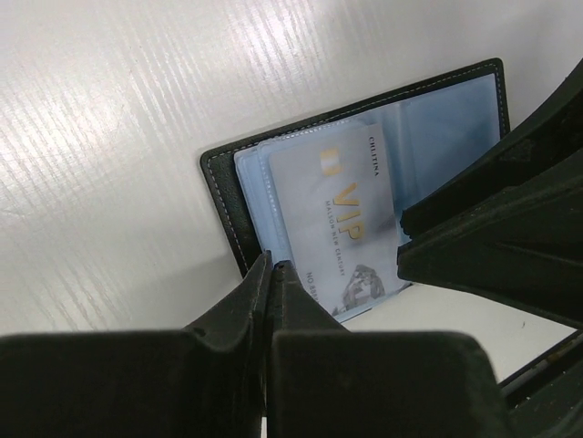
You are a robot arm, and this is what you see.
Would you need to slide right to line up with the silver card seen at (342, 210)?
Yes.
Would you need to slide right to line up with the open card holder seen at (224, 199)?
No.
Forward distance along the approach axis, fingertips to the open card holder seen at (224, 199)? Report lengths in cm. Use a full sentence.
To be level with the open card holder seen at (224, 199), the gripper must still advance 2.5 cm.
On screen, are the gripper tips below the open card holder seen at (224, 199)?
Yes.
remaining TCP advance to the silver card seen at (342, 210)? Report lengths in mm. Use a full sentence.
The fingertips would come level with the silver card seen at (342, 210) after a forward move of 29 mm.
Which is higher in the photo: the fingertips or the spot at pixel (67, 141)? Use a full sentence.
In the photo, the spot at pixel (67, 141) appears higher than the fingertips.
